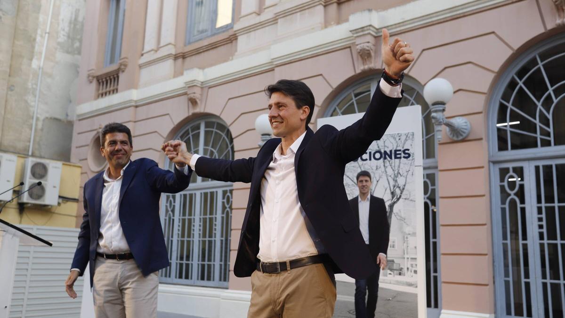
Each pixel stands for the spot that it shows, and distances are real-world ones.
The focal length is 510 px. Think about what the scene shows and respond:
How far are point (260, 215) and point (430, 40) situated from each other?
529cm

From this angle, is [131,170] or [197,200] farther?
[197,200]

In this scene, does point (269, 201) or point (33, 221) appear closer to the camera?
point (269, 201)

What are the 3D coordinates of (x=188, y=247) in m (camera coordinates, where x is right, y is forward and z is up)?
(-1.77, 9.59, -1.66)

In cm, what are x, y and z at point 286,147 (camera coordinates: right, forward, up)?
(2, 249, 6)

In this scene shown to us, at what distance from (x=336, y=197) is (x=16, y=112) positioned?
11576 mm

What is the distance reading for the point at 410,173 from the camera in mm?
4770

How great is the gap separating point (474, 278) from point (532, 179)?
52.7 inches

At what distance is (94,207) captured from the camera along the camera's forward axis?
3.50m

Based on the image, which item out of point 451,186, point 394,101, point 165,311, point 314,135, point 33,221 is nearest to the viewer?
point 394,101

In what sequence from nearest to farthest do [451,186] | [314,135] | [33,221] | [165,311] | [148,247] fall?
1. [314,135]
2. [148,247]
3. [451,186]
4. [165,311]
5. [33,221]

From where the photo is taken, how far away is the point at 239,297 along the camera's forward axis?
26.6 ft

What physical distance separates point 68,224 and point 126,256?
9.19 meters

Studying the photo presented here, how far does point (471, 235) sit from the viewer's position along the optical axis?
6039 millimetres

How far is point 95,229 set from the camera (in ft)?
11.2

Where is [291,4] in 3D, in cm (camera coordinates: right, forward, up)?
(15, 848, 256)

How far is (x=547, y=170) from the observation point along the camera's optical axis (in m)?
5.94

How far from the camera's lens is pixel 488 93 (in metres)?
6.27

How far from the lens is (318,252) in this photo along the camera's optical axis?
2.24 metres

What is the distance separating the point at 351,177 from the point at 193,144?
5.45m

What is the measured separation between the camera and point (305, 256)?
2.23 meters

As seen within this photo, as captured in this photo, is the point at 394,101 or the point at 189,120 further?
the point at 189,120

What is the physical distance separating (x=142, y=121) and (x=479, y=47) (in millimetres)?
7009
